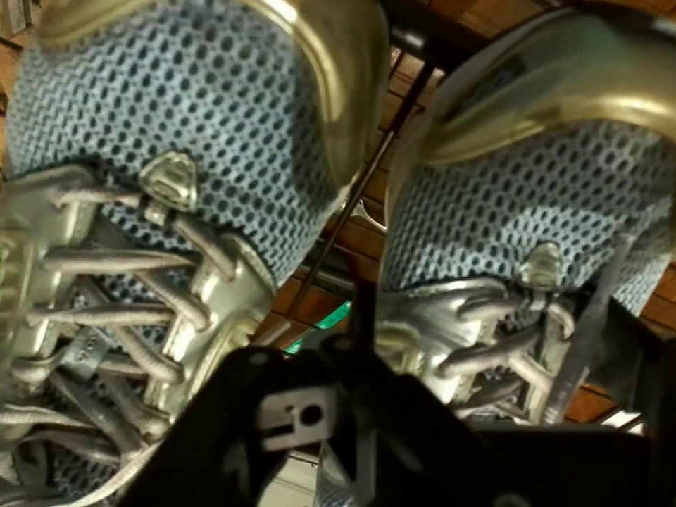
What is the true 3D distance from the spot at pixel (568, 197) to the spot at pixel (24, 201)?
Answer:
0.144 m.
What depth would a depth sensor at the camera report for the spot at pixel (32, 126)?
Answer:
0.145 m.
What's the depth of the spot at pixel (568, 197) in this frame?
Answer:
0.121 m.
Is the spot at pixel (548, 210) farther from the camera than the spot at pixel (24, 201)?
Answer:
No.
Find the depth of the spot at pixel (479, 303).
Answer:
0.135 m.
